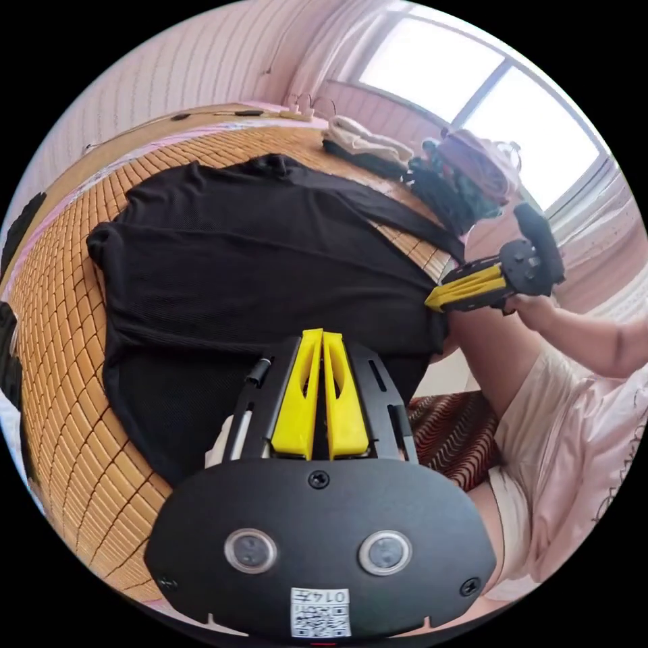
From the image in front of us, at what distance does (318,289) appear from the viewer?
0.227 meters

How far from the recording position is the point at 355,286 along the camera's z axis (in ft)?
0.814

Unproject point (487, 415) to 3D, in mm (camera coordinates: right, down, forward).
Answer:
(353, 189, 305)

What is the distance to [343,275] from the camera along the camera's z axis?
249 mm

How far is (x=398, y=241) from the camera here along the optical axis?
34.1 centimetres

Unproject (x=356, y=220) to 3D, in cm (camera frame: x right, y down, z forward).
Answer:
(5.2, -19.5, 30.8)

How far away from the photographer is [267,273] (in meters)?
0.212

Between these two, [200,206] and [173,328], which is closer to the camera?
[173,328]

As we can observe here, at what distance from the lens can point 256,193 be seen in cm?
26.5

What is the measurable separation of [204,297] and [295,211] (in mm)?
198

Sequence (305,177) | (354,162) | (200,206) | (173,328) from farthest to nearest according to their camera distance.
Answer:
(354,162), (305,177), (200,206), (173,328)

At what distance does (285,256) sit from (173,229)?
0.174 meters

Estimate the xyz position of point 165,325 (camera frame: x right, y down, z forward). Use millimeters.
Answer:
(-163, -4, 151)

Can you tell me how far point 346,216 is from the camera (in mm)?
303

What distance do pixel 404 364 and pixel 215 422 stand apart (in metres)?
0.230

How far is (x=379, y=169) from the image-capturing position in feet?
1.609

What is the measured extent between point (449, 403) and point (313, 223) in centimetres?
55.7

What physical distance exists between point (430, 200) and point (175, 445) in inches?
31.84

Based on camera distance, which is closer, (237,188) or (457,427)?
(237,188)

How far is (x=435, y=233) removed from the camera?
42.5 centimetres

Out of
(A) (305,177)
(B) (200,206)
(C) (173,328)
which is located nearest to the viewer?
(C) (173,328)

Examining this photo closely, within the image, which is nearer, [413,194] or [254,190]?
[254,190]

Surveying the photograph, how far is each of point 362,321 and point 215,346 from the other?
6.54 inches
